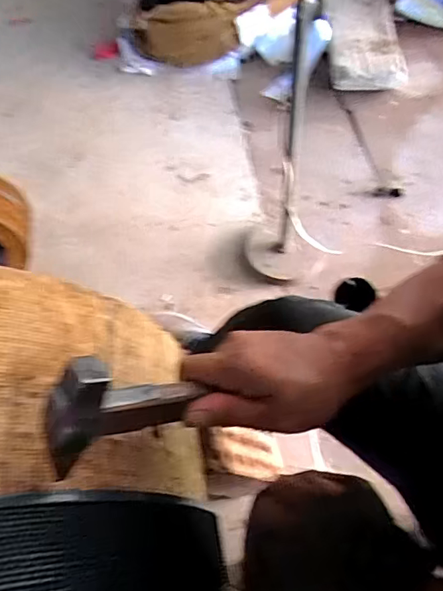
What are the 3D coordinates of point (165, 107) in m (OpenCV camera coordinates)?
(-0.167, -0.559, 1.415)

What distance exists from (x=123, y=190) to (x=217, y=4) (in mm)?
629

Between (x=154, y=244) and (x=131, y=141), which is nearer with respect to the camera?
(x=154, y=244)

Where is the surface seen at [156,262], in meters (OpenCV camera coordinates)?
(-0.150, -0.078, 1.130)

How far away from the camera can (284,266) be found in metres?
1.062

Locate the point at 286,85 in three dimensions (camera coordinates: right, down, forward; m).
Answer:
(0.188, -0.603, 1.362)

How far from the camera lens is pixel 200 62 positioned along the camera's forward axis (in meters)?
1.468

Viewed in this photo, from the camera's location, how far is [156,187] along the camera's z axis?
1252 mm

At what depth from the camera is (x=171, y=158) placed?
1.291 meters

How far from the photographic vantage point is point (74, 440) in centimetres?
28.3

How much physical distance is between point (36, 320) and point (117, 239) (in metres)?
0.821

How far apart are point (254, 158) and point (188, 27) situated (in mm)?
483

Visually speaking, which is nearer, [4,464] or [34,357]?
[4,464]

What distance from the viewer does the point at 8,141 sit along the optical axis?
1.365 metres

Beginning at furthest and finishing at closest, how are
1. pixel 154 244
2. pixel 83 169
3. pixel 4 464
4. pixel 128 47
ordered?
pixel 128 47 → pixel 83 169 → pixel 154 244 → pixel 4 464

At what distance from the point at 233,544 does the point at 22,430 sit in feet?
2.000

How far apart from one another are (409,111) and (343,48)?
0.844 feet

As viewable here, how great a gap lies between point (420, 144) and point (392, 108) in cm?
14.8

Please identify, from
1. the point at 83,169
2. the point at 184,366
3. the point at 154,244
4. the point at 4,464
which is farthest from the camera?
the point at 83,169

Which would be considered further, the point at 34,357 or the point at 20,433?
the point at 34,357

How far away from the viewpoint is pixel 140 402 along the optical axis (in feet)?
1.015

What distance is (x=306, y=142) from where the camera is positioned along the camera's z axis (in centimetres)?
125.8

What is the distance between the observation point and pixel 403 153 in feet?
3.968
